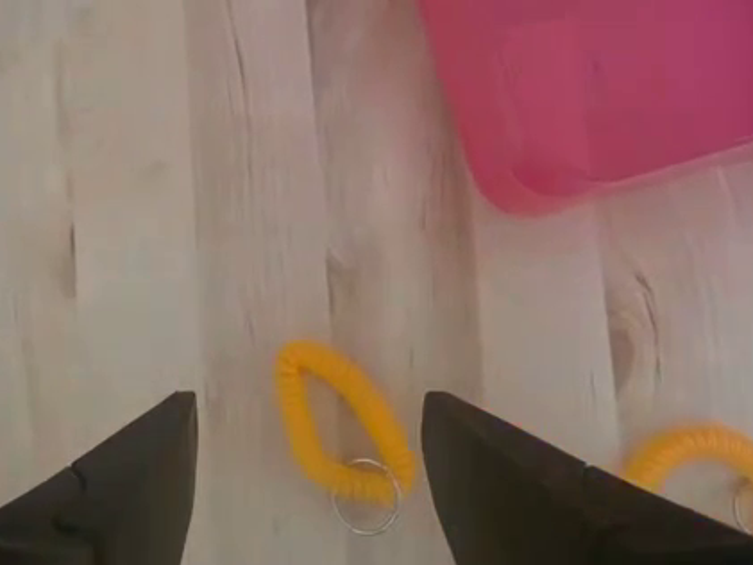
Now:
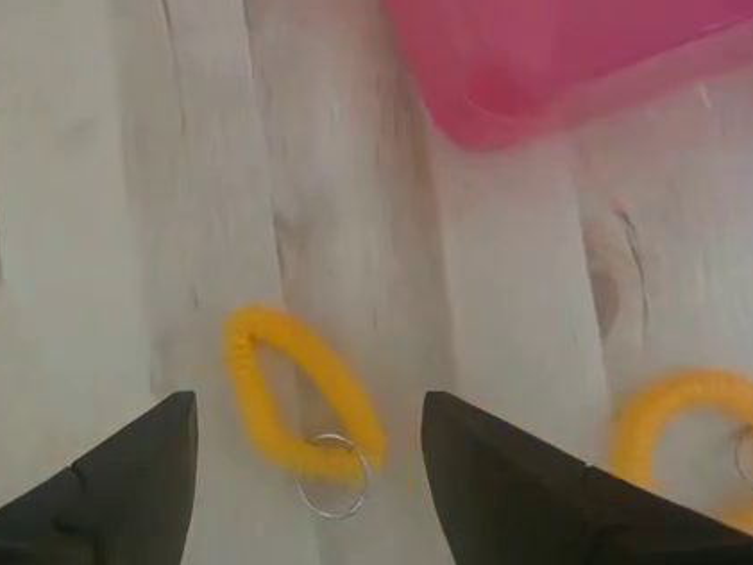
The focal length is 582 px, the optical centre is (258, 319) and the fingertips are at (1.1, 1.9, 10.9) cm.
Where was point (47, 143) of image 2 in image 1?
[125, 180]
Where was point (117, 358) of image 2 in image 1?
[174, 377]
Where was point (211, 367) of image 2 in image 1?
[261, 392]
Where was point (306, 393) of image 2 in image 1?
[346, 421]
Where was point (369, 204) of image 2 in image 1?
[413, 254]
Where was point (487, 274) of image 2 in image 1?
[516, 324]
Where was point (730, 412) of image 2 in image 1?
[729, 465]
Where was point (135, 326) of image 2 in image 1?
[193, 349]
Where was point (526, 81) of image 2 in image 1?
[568, 173]
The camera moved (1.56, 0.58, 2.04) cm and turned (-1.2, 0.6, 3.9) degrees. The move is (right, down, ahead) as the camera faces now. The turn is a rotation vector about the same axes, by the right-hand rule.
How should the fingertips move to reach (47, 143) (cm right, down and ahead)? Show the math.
Same point in image 1: (125, 180)
Lens distortion: small
With the camera's turn undone = (125, 180) rotated by (1.2, -0.6, -3.9) degrees = (108, 176)
Parallax in x = 108 - 47 = 61 px
Pixels from centre = 108 - 258 = -150 px
Depth = (focal length × move right - pixels from centre × move ahead) / parallax = (582 × 1.56 - (-150) × 2.04) / 61 = (907.92 - (-306)) / 61 = 1213.92 / 61 = 19.9 cm
Right of the camera = (x - centre x) × depth / focal length = (47 - 258) × 19.9 / 582 = -7.2 cm
Down from the camera = (y - centre y) × depth / focal length = (143 - 319) × 19.9 / 582 = -6.0 cm
Offset = (right, down, depth) - fingertips = (-7.2, -6.0, 19.9) - (1.1, 1.9, 10.9) = (-8.3, -7.9, 9.0) cm
If I closed now, would that point be between the fingertips? no
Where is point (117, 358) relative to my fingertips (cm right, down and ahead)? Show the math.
Same point in image 1: (174, 377)
Lens distortion: small
With the camera's turn undone = (174, 377) rotated by (1.2, -0.6, -3.9) degrees = (172, 371)
Parallax in x = 172 - 117 = 55 px
Pixels from centre = 172 - 258 = -86 px
Depth = (focal length × move right - pixels from centre × move ahead) / parallax = (582 × 1.56 - (-86) × 2.04) / 55 = (907.92 - (-175.44)) / 55 = 1083.36 / 55 = 19.7 cm
Right of the camera = (x - centre x) × depth / focal length = (117 - 258) × 19.7 / 582 = -4.8 cm
Down from the camera = (y - centre y) × depth / focal length = (358 - 319) × 19.7 / 582 = 1.3 cm
Offset = (right, down, depth) - fingertips = (-4.8, 1.3, 19.7) - (1.1, 1.9, 10.9) = (-5.9, -0.6, 8.8) cm
If I closed now, would that point be between the fingertips? no
